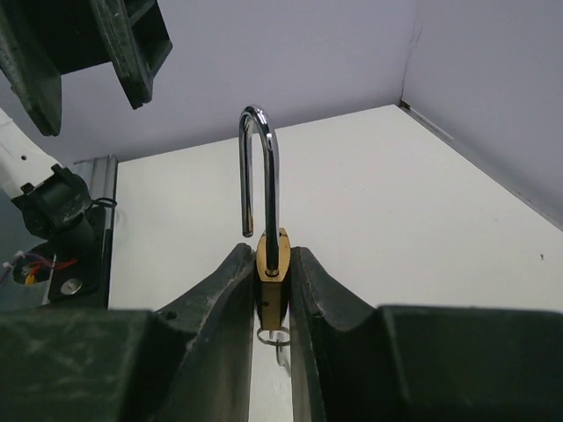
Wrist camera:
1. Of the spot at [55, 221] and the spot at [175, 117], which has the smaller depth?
the spot at [55, 221]
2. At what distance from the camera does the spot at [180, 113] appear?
78.3 cm
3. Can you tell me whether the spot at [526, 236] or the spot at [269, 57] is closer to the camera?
the spot at [526, 236]
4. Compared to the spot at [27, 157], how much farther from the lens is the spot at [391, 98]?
47.8 cm
